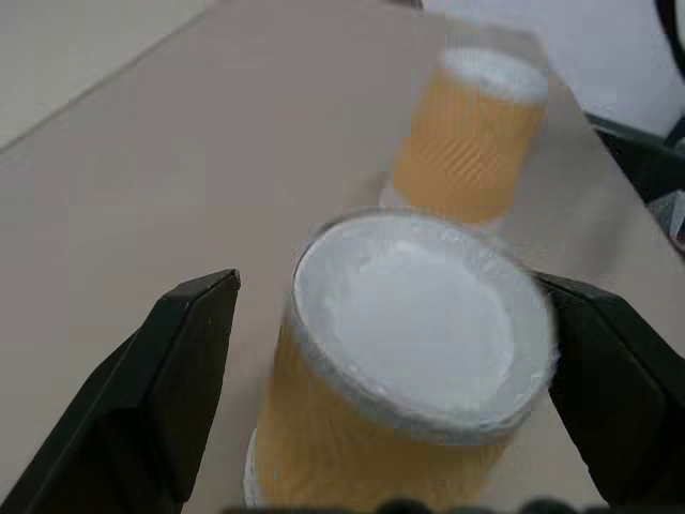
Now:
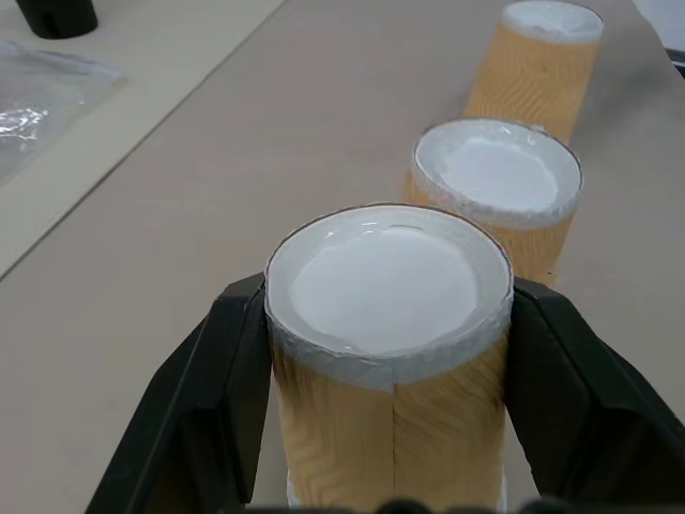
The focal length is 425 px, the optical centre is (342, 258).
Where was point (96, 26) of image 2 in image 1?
out of view
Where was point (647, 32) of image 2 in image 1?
[565, 92]
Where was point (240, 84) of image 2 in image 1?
[125, 102]
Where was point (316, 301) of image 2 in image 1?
moved
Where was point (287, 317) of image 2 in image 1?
moved
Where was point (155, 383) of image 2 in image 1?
on the gripper
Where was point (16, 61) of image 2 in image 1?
out of view
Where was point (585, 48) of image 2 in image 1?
[532, 109]
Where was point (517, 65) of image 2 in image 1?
[456, 120]
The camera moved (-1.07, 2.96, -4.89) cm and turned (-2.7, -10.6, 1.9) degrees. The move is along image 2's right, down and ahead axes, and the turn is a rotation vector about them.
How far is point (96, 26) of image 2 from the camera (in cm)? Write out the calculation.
Match in image 1: out of view, so can't triangulate
Depth by eye ≈ 42.4 cm
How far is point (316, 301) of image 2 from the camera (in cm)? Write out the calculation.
Match in image 1: it moved, so can't triangulate
Depth by eye ≈ 8.6 cm
